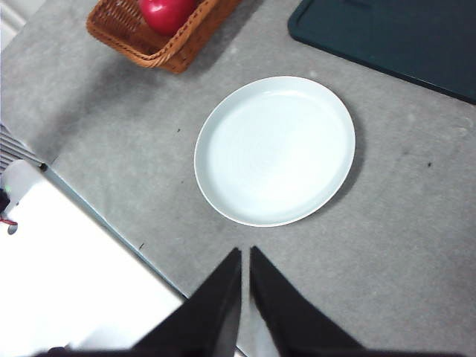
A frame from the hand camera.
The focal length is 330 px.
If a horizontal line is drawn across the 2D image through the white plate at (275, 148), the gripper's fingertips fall below it.
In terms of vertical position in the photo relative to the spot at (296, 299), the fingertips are further up.
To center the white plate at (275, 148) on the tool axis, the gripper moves 37 millimeters right and 38 millimeters down.
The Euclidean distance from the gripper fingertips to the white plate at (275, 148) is 277 millimeters.
